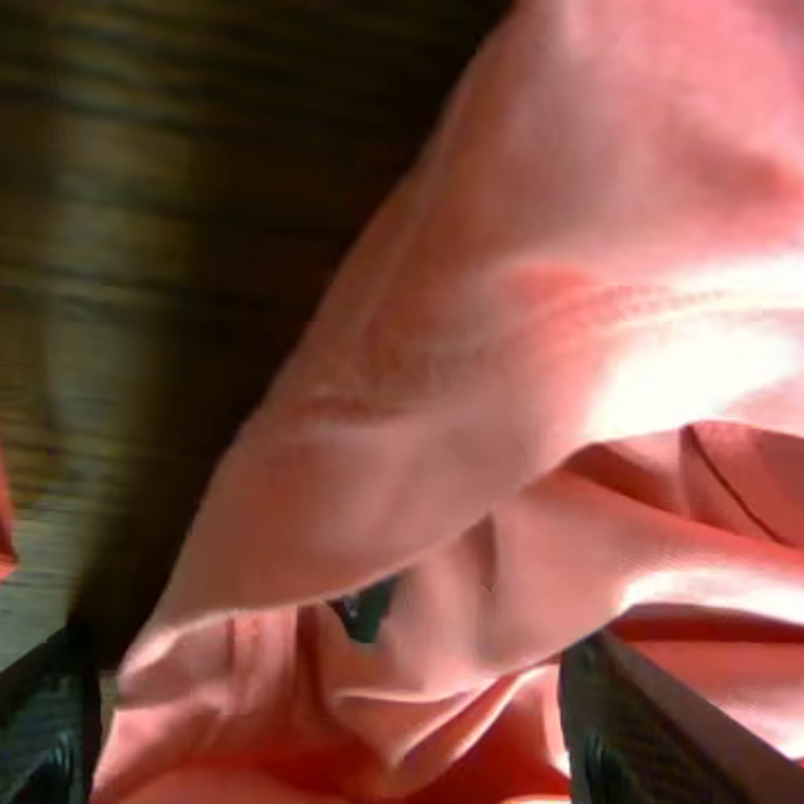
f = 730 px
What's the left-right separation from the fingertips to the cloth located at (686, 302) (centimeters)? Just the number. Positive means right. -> 3.2
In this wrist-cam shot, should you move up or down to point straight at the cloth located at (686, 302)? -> up
